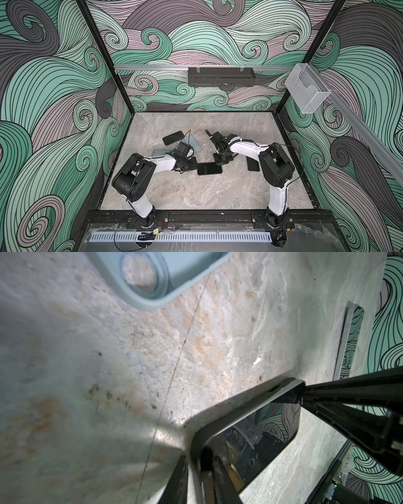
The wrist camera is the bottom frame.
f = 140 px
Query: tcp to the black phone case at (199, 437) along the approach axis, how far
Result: about 0.8 centimeters
